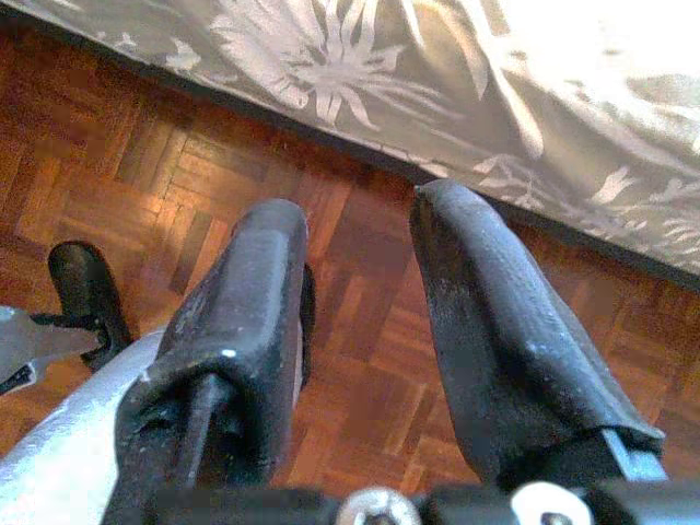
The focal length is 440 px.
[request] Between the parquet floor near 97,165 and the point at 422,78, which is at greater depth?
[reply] The parquet floor near 97,165, by depth.
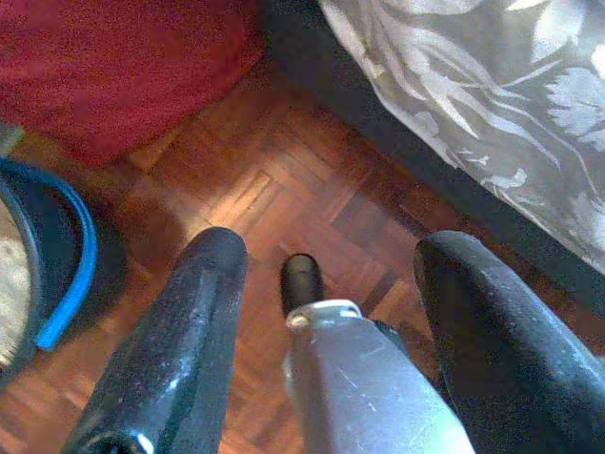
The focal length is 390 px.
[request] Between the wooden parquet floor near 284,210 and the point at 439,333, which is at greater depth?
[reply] The wooden parquet floor near 284,210, by depth.
